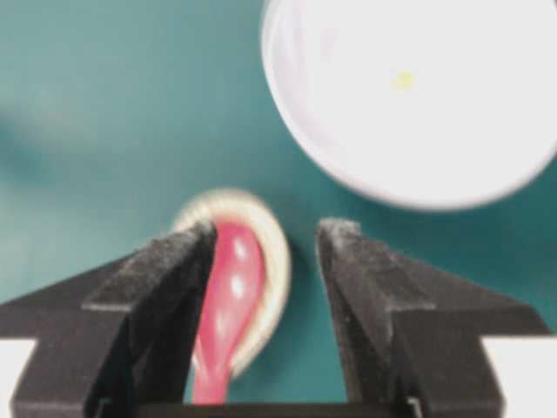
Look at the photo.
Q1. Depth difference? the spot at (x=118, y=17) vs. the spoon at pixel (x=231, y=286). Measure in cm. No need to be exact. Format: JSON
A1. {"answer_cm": 7}

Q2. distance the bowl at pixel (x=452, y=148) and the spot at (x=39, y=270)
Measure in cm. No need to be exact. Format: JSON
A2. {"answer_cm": 24}

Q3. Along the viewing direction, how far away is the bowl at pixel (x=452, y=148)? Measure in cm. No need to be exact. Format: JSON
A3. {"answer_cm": 31}

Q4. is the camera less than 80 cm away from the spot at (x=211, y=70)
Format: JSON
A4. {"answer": true}

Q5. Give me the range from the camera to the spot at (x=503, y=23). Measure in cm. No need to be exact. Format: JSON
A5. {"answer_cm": 30}

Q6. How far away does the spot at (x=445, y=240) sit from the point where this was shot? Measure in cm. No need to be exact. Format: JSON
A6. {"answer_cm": 32}

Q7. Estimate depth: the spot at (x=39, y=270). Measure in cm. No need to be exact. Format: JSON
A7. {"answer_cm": 31}

